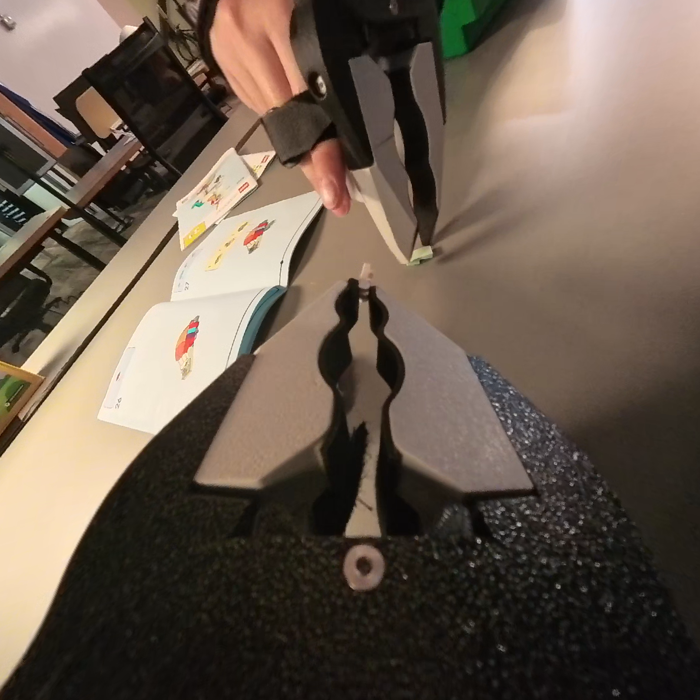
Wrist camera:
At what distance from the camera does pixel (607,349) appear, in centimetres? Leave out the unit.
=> 13.7
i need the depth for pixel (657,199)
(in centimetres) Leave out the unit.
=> 15.4
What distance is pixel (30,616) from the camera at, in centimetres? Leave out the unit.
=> 23.9
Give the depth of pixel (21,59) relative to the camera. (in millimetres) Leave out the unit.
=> 4670
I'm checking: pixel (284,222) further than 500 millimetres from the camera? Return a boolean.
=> False
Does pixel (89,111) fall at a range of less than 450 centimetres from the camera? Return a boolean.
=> True
